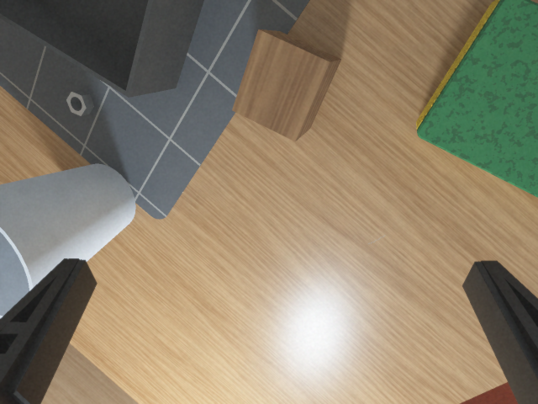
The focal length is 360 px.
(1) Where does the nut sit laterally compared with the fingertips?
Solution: 6.1 inches left, approximately.
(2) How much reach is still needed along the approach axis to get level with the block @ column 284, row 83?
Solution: The block @ column 284, row 83: 4.7 inches.
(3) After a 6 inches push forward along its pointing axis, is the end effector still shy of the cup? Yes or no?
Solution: no
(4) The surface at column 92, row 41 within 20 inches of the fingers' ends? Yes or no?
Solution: yes
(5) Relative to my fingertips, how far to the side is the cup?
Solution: About 5.4 inches left, I think.
